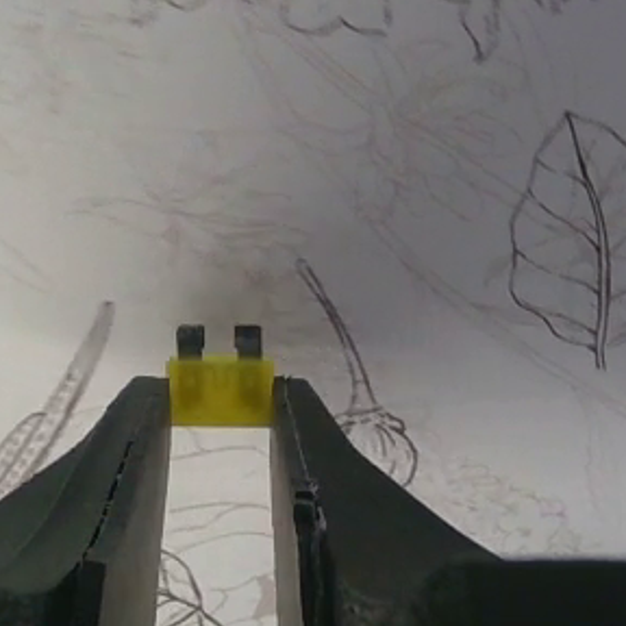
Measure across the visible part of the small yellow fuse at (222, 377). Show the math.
True size ≈ 1.8 cm
Edge pixels: (168, 377), (272, 377)
Size in pixels = 272 - 168 = 104 px
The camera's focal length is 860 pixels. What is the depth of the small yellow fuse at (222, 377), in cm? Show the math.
Distance from the camera = focal length · true size / size in pixels = 860 · 1.8 / 104 = 14.9 cm
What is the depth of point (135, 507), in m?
0.090
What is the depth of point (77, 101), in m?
0.146
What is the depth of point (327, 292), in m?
0.160
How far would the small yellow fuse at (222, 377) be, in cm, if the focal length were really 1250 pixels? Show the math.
Distance from the camera = focal length · true size / size in pixels = 1250 · 1.8 / 104 = 21.6 cm
